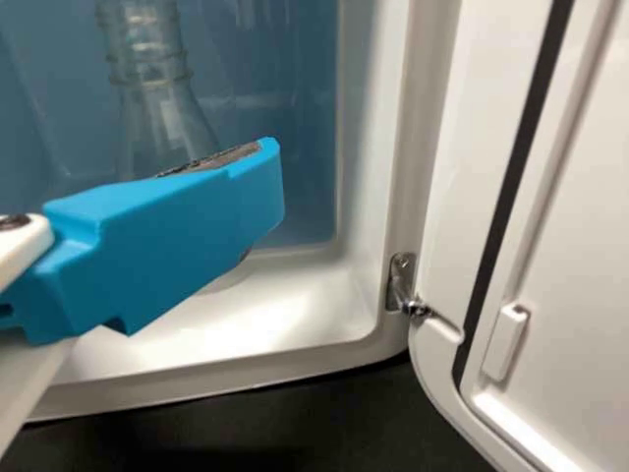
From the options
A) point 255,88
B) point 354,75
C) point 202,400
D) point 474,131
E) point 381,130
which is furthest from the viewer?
point 255,88

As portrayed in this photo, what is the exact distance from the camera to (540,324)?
146mm

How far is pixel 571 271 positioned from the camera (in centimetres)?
13.1

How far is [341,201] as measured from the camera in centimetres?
25.6

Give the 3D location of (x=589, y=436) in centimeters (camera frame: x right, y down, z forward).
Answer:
(9.4, 6.7, 14.5)

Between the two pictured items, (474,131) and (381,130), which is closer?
(474,131)

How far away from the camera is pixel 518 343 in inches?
6.15

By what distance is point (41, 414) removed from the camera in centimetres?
20.5

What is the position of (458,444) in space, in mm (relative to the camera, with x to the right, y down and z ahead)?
(68, 96, 199)

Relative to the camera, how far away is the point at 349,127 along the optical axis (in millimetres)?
219

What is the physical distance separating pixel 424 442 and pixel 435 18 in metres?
0.177

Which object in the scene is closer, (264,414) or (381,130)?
(381,130)

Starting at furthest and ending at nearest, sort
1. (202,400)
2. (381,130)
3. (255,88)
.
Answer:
1. (255,88)
2. (202,400)
3. (381,130)

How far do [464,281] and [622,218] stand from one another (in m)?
0.057

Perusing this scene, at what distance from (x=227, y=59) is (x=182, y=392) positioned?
0.759 ft

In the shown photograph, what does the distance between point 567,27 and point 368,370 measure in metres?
0.181

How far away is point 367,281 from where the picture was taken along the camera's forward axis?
0.707 ft

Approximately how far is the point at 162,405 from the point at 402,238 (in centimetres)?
14.6

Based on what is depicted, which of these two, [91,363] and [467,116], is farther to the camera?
[91,363]

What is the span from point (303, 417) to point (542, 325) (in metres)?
0.120

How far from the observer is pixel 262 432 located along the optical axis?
20.6 cm

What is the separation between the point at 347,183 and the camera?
23.8cm

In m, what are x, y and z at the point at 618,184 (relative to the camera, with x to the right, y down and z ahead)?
(0.080, -0.014, 0.112)
